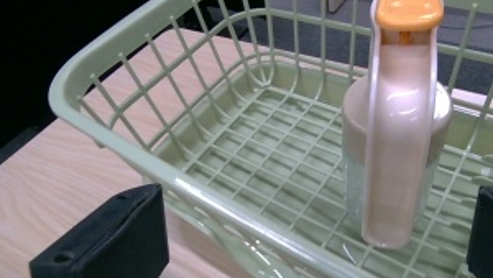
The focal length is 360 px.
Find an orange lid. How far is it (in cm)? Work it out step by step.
Position in the image: (408, 4)
Opposite edges: (377, 5), (442, 5)
Size in the image = 442 - 377 = 65 px
Real size ~ 2.4 cm
Depth = focal length * real size / size in the image = 360 * 2.4 / 65 = 13.3 cm
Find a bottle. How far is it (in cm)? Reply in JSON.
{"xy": [396, 102], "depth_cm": 14.5}
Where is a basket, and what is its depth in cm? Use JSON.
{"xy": [207, 99], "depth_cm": 35.5}
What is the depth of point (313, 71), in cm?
35.8
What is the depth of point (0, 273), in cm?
33.3
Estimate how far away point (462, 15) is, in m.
1.48
